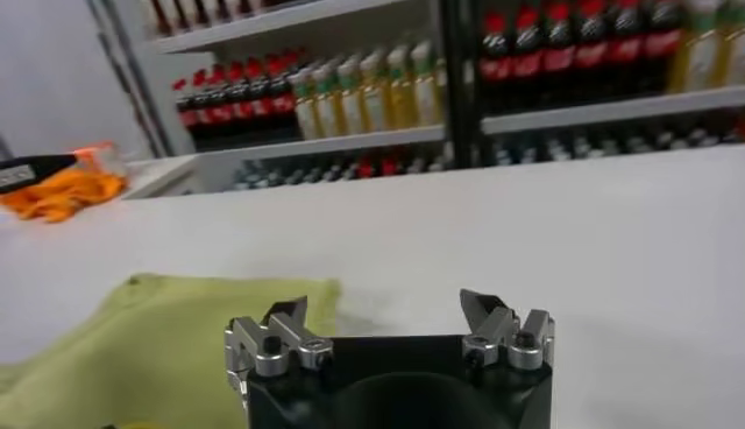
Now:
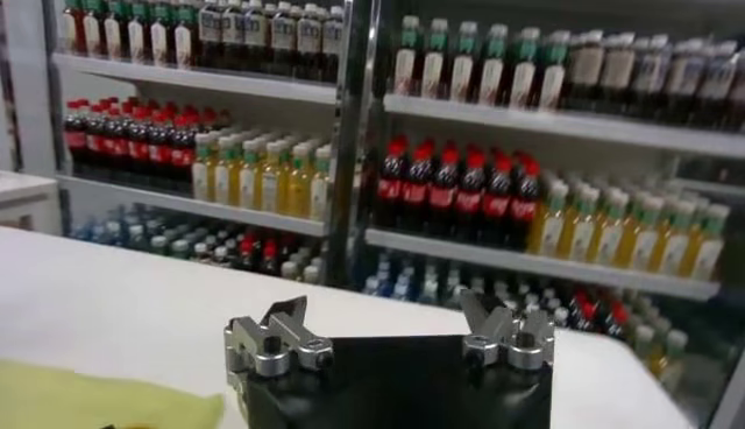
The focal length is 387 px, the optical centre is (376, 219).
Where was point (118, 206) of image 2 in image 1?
[239, 169]
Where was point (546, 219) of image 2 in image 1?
[691, 46]
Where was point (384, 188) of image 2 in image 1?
[493, 70]
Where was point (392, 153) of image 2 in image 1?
[493, 29]
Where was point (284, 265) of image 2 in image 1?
hidden
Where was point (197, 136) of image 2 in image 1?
[291, 78]
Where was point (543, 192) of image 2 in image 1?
[683, 16]
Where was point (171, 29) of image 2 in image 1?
out of view
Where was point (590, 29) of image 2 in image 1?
out of view
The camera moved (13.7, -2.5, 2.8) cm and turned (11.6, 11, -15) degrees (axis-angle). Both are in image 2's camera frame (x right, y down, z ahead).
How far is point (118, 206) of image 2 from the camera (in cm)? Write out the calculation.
In image 1: (239, 169)
Lens distortion: small
With the camera's turn undone = (239, 169) rotated by (-11.6, -11, 15) degrees = (161, 200)
Disparity in x = 161 − 118 = 43 px
Pixels from centre = 161 − 376 = -215 px
Depth = (focal length × move right − pixels from centre × move ahead) / disparity = (387 × 13.7 − (-215) × 2.8) / 43 = (5301.9 − (-602)) / 43 = 5903.9 / 43 = 137.3 cm
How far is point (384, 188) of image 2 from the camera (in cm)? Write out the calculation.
In image 1: (493, 70)
Lens distortion: small
With the camera's turn undone = (493, 70) rotated by (-11.6, -11, 15) degrees = (434, 181)
Disparity in x = 434 − 384 = 50 px
Pixels from centre = 434 − 376 = 58 px
Depth = (focal length × move right − pixels from centre × move ahead) / disparity = (387 × 13.7 − 58 × 2.8) / 50 = (5301.9 − 162.4) / 50 = 5139.5 / 50 = 102.8 cm
